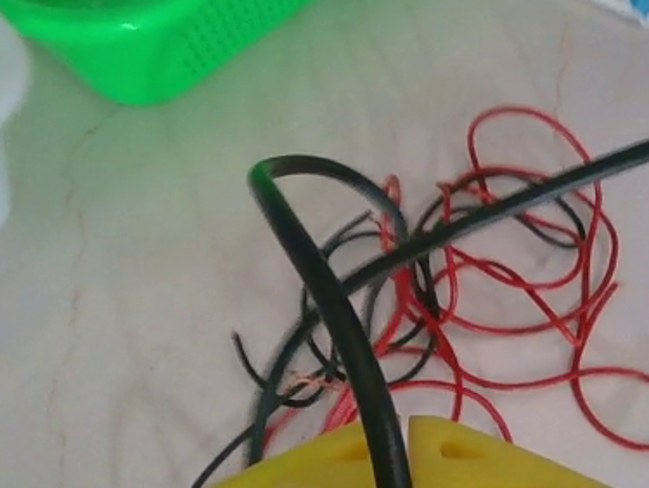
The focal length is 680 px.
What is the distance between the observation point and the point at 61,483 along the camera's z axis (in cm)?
29.1

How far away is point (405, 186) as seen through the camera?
0.357 m

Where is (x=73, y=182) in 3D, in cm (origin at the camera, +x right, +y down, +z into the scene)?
(-12.7, -3.2, 35.9)

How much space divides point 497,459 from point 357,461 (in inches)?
0.63

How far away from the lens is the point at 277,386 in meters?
0.303

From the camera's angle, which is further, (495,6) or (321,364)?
(495,6)

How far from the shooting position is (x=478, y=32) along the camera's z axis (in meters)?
0.410

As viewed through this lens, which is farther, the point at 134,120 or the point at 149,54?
the point at 134,120

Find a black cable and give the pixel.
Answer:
[340, 295]

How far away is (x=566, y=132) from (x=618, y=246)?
73 mm

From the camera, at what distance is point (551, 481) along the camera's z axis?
0.072 metres

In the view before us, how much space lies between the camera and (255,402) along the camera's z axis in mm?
305

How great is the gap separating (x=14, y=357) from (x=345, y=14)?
10.32 inches

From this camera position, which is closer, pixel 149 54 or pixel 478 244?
pixel 149 54

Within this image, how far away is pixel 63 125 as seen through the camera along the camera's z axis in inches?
14.80

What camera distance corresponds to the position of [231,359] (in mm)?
315

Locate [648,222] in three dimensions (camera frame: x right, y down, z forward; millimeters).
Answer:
(172, -11, 345)

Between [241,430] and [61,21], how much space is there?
18.4cm
